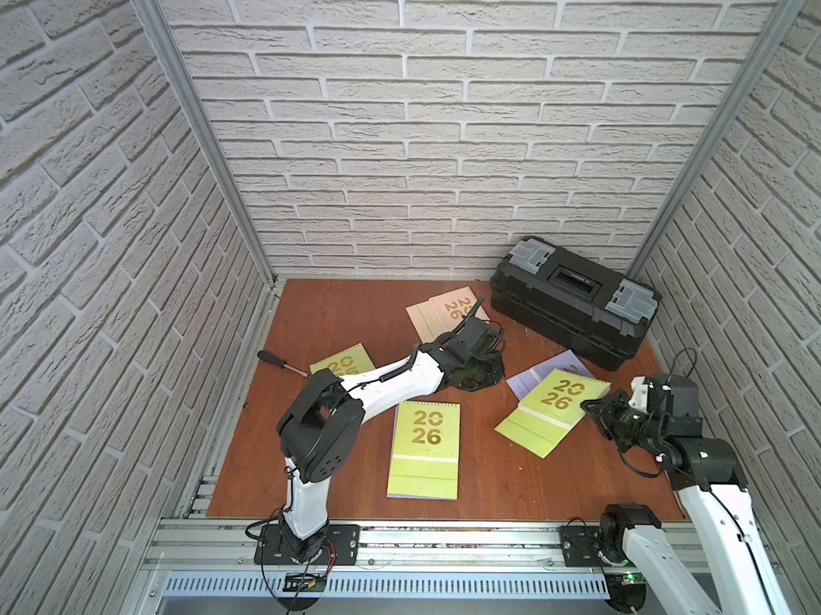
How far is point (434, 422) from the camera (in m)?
0.89
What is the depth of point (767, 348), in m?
0.76
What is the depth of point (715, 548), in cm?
45.2
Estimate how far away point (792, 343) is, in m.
0.70
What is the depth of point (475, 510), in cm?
80.7
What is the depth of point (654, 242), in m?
1.12
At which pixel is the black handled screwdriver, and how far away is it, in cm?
(267, 355), 103.0 cm
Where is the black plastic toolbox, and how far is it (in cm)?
(597, 313), 92.8 cm
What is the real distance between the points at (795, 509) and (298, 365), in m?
1.11
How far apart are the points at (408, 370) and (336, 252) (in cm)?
72.6
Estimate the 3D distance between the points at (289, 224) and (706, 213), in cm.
111.8
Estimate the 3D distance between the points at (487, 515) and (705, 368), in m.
0.64
